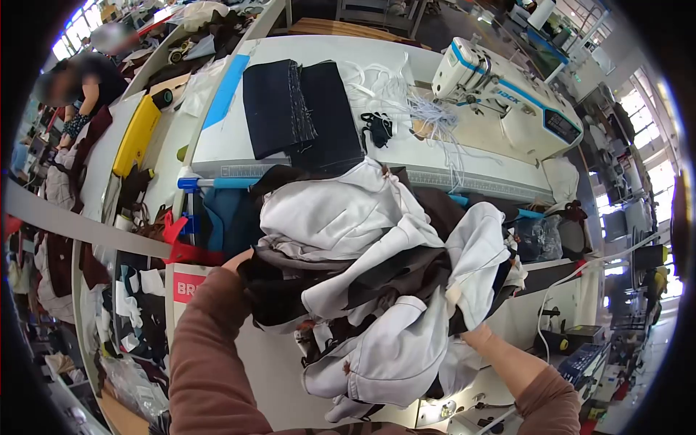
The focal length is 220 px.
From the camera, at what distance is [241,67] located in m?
0.47

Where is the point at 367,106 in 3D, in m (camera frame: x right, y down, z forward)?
(0.049, -0.280, 0.470)

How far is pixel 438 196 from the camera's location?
0.39 meters

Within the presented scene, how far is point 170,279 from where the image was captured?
1.132 feet

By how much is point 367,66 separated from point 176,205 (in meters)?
0.60

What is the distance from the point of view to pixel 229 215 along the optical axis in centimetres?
52.3

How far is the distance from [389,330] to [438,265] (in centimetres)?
10.3

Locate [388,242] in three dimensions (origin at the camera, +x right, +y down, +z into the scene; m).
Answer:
(0.046, 0.018, 0.246)

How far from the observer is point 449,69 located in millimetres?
338

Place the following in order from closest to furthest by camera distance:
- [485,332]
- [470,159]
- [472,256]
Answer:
[472,256], [485,332], [470,159]

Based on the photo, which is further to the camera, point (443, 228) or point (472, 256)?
point (443, 228)

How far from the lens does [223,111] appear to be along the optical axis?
43.9 cm

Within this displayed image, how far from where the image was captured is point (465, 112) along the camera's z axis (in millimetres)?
509

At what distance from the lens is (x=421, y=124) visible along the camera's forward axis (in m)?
0.48

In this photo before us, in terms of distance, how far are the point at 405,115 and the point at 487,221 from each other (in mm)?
354

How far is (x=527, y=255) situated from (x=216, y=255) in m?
0.88

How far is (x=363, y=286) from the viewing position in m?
0.24

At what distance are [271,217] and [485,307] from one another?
1.003 ft

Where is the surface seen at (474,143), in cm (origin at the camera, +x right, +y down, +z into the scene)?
(33.4, -21.4, 48.6)

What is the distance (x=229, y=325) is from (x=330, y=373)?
0.14 m

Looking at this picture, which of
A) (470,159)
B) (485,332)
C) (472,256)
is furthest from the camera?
(470,159)

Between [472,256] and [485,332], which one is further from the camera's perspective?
[485,332]

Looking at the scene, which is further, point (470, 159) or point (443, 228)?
point (470, 159)
